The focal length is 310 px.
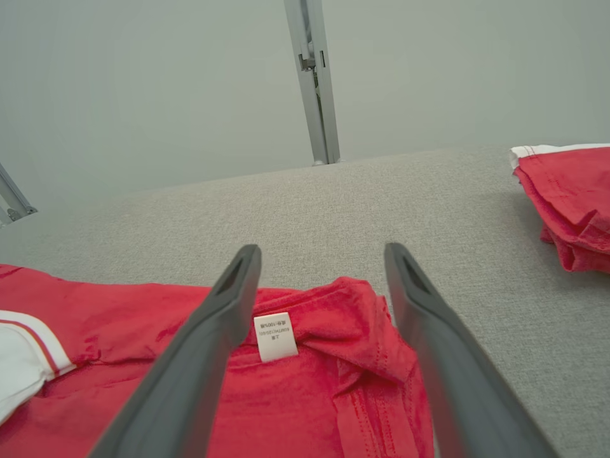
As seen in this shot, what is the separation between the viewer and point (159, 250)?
37.0 cm

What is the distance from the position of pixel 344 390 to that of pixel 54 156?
3.721 feet

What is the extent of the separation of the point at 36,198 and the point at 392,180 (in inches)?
46.97

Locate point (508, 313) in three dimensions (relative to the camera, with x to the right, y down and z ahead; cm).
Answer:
(14.7, 6.2, 22.4)

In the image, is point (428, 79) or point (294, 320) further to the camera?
point (428, 79)

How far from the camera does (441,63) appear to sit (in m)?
0.712

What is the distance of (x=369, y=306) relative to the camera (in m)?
0.196

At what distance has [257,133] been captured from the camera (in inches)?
33.56

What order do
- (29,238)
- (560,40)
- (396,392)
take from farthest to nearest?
(560,40) → (29,238) → (396,392)

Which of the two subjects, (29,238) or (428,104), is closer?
(29,238)

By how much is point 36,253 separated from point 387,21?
2.566 ft

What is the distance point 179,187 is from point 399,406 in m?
0.499

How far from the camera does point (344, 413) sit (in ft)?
0.596

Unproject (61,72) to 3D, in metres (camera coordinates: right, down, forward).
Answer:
(-0.637, -0.411, 0.802)

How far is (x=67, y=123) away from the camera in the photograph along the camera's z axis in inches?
34.58

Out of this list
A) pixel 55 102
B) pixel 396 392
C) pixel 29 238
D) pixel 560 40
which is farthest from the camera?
pixel 55 102

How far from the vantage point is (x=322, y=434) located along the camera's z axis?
18.2cm

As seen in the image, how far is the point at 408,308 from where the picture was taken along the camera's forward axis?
0.085 m

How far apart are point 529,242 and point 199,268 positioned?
316 mm

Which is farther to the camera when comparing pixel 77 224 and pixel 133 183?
pixel 133 183

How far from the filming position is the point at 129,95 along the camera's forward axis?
823 millimetres

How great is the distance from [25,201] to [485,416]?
4.606 ft

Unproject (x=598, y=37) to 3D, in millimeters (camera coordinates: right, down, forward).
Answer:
(643, -421, 643)
